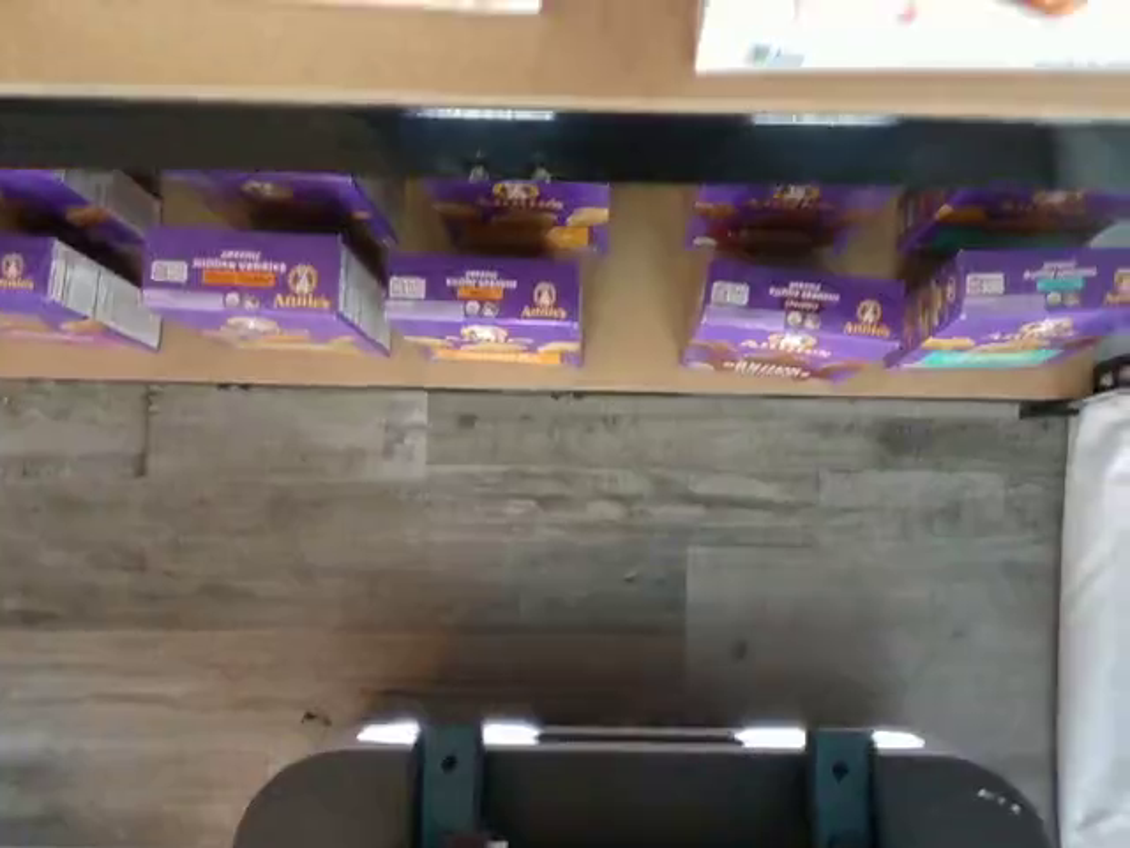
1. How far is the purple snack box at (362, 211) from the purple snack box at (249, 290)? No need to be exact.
approx. 0.12 m
